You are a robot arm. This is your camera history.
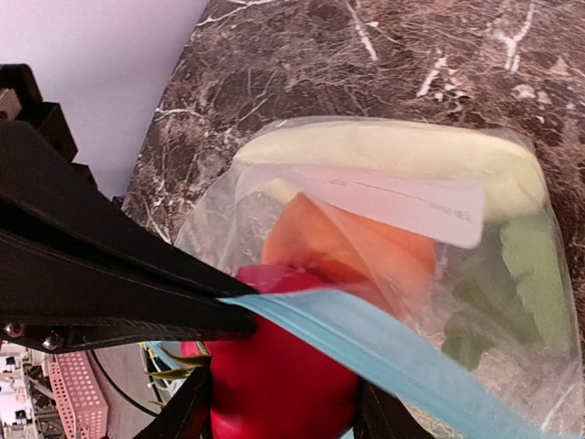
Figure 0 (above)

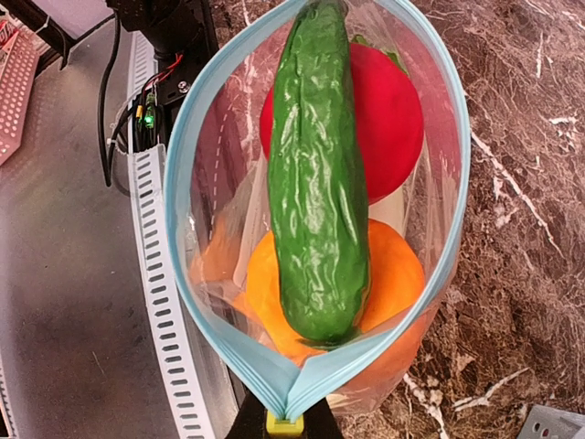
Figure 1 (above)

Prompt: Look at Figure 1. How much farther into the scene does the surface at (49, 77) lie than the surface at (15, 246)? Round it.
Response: 9 cm

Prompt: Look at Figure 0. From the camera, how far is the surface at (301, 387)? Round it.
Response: 8 cm

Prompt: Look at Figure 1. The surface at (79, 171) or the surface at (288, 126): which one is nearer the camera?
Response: The surface at (288, 126)

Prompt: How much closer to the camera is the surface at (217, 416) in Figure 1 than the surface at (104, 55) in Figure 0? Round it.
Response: 18 cm

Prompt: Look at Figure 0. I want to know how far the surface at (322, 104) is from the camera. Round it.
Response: 26 cm

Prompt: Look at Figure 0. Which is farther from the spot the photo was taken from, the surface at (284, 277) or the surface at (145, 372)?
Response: The surface at (145, 372)

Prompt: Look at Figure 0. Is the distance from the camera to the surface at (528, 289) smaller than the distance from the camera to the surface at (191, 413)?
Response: No

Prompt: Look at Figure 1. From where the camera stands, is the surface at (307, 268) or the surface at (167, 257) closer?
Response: The surface at (307, 268)

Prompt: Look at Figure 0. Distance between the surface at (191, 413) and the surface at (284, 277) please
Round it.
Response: 5 cm

